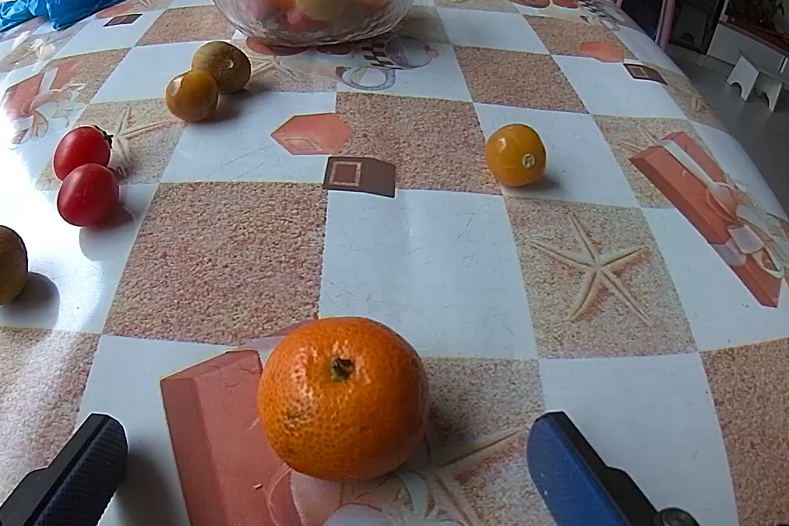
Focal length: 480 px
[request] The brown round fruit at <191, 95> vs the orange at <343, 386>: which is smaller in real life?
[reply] brown round fruit
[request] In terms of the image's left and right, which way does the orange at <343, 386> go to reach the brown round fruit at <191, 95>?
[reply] left
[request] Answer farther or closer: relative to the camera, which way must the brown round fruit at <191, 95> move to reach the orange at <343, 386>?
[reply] closer
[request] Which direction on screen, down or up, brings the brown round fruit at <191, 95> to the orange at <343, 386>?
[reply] down
